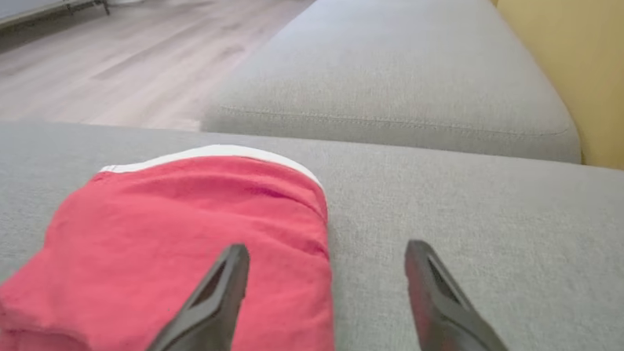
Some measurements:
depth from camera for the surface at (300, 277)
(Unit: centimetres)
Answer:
18.2 centimetres
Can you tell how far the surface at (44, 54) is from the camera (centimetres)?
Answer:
207.7 centimetres
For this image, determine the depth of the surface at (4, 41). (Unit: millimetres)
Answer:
2331 millimetres
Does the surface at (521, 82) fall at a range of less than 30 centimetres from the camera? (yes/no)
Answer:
no
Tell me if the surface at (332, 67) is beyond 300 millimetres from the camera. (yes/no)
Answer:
yes
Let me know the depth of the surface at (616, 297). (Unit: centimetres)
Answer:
21.6 centimetres
